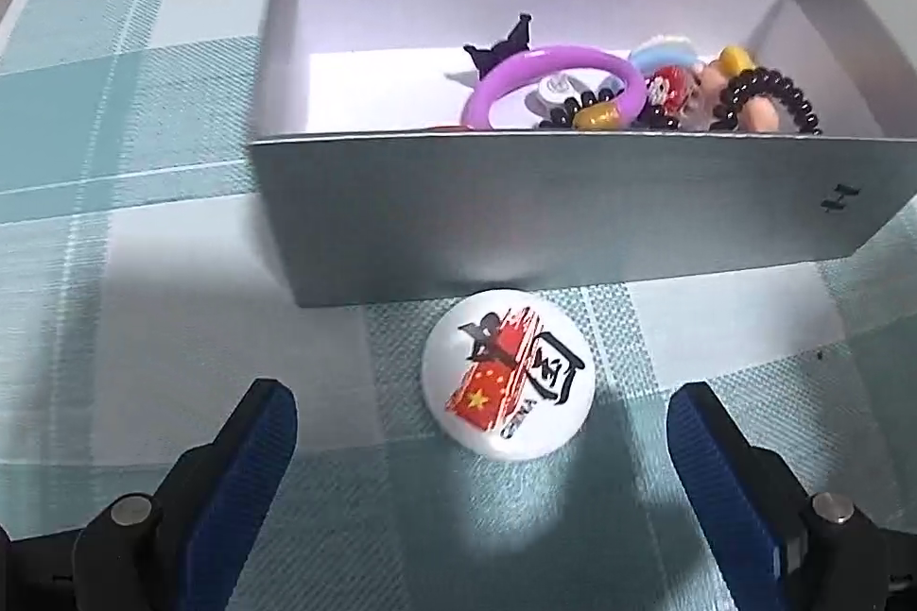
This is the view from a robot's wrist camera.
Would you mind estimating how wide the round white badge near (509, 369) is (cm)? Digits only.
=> 4.2
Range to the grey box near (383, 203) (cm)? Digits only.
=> 11.0
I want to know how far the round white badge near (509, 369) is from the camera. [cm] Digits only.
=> 13.5
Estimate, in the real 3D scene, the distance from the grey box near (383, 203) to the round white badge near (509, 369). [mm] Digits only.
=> 52
